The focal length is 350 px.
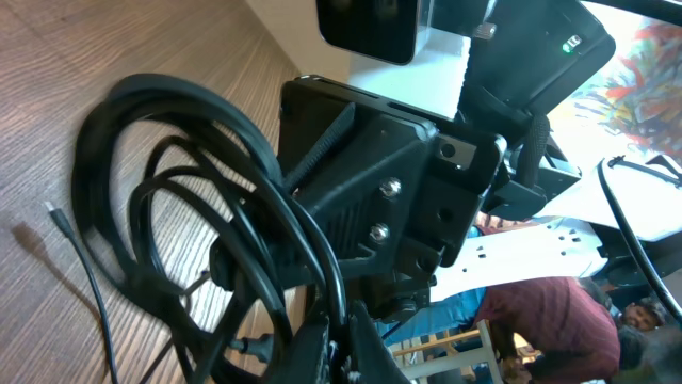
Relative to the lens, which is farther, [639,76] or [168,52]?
[639,76]

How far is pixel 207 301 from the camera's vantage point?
33.2 centimetres

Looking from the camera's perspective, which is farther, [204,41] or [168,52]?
[204,41]

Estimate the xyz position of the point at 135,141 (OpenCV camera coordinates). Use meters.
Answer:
(-0.202, -0.051, 0.338)

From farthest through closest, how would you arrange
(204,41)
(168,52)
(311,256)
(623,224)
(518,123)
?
(204,41) → (168,52) → (623,224) → (518,123) → (311,256)

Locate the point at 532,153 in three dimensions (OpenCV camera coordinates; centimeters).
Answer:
(11.8, -2.5, 21.2)

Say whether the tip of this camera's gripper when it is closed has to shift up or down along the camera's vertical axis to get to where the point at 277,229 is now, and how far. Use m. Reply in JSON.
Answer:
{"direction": "up", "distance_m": 0.024}

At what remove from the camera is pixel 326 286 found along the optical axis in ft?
0.285

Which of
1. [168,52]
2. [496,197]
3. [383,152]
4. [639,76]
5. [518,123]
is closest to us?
[383,152]

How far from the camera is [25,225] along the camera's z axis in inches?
9.25

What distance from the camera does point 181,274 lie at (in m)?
0.322

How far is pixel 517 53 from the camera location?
17.4 centimetres

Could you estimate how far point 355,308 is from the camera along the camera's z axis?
84mm

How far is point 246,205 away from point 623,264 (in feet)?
1.420

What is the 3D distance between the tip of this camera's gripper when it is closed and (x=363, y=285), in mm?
351

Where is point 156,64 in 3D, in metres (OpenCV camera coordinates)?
(-0.218, -0.151, 0.404)

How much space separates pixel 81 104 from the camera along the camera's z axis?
0.305 meters

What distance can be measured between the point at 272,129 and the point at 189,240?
0.281 meters

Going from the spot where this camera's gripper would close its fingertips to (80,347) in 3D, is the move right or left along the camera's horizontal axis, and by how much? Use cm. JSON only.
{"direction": "left", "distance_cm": 17.7}

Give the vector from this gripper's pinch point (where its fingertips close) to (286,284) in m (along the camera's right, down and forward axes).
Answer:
(-0.016, -0.006, 0.010)

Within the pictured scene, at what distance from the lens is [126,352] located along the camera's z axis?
256 millimetres

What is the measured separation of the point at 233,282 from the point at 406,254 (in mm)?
79

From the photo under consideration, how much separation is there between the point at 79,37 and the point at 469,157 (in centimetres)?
38.6

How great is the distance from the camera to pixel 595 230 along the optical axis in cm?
37.6

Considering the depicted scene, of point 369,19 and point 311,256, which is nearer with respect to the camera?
point 311,256

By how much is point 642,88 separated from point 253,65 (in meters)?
2.153

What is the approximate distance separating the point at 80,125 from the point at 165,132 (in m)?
0.087
